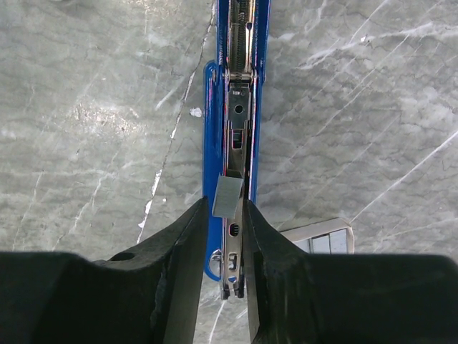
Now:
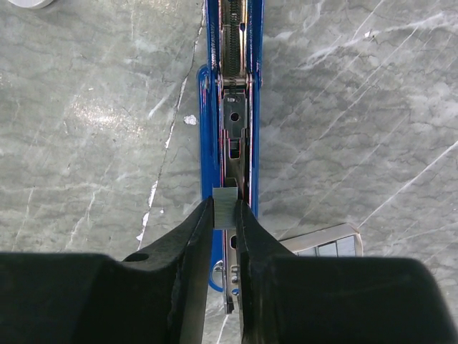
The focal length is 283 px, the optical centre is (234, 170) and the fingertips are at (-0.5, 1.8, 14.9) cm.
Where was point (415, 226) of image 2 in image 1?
[404, 223]
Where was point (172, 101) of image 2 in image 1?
[180, 93]
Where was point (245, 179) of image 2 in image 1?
[245, 169]
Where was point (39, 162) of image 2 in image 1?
[49, 147]
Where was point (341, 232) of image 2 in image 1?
[334, 226]
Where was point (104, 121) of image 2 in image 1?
[114, 110]
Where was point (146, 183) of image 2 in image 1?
[150, 171]
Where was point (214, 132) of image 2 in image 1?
[219, 122]
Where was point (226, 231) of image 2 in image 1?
[226, 219]
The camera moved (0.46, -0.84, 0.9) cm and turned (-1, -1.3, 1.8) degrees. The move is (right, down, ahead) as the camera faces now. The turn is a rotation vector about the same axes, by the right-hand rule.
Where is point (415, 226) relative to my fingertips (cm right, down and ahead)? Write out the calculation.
Same point in image 1: (404, 223)
Lens distortion: small
Without the rotation = (404, 223) rotated by (1, 1.3, -1.8) degrees = (414, 213)
Parallax in y = 213 - 226 = -13 px
Pixels from centre = 213 - 170 = 43 px
Depth = (focal length * move down - pixels from centre * move ahead) / parallax = (283 * (-0.84) - 43 * 0.9) / (-13) = (-237.72 - 38.7) / (-13) = -276.42 / (-13) = 21.3 cm
Right of the camera ~ 13.9 cm
Down from the camera ~ 4.2 cm
From the fingertips = (right, down, depth) - fingertips = (13.9, 4.2, 21.3) - (-0.5, 1.8, 14.9) = (14.4, 2.4, 6.4) cm
Between the fingers? no
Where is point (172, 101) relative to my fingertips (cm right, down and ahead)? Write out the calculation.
Same point in image 1: (180, 93)
Lens distortion: small
Without the rotation = (180, 93) rotated by (1, 1.3, -1.8) degrees = (184, 90)
Parallax in x = 184 - 172 = 12 px
Pixels from centre = 184 - 234 = -50 px
Depth = (focal length * move right - pixels from centre * move ahead) / parallax = (283 * 0.46 - (-50) * 0.9) / 12 = (130.18 - (-45)) / 12 = 175.18 / 12 = 14.6 cm
Right of the camera = (x - centre x) * depth / focal length = (172 - 234) * 14.6 / 283 = -3.2 cm
Down from the camera = (y - centre y) * depth / focal length = (101 - 170) * 14.6 / 283 = -3.6 cm
From the fingertips = (right, down, depth) - fingertips = (-3.2, -3.6, 14.6) - (-0.5, 1.8, 14.9) = (-2.7, -5.4, -0.3) cm
Between the fingers? no
